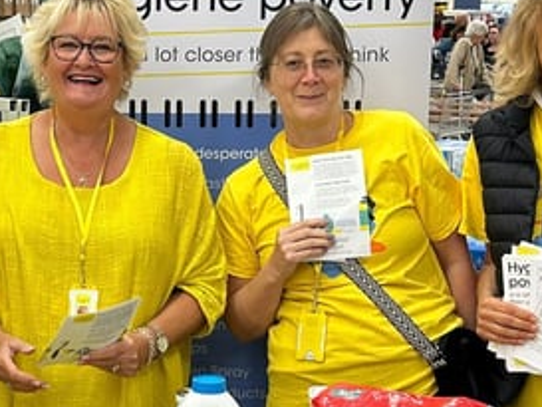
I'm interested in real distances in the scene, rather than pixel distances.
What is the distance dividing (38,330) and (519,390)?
3.08ft

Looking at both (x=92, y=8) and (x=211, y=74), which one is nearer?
(x=92, y=8)

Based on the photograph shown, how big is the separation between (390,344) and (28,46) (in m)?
0.93

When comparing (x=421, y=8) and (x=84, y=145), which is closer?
(x=84, y=145)

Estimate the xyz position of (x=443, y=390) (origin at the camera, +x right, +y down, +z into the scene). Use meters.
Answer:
(0.35, 0.38, 2.66)

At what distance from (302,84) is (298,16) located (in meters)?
0.14

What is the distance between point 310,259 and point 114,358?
1.45 feet

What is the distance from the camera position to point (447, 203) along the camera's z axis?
2.68 meters

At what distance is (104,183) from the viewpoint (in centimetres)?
252

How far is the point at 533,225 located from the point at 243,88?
957mm

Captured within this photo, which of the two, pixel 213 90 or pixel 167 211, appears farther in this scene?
pixel 213 90

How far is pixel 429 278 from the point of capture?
8.82ft

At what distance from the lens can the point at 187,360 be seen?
2.69 meters

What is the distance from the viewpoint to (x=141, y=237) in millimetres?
2494

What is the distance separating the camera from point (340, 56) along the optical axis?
259cm

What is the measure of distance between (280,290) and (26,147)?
0.59 meters

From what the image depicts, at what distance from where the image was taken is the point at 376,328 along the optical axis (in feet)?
8.47

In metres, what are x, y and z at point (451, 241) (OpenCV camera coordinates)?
(0.37, 0.08, 2.71)

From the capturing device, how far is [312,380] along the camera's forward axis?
102 inches

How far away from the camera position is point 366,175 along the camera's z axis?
2625mm

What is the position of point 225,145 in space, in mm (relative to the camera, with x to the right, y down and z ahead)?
(-115, -143, 3188)
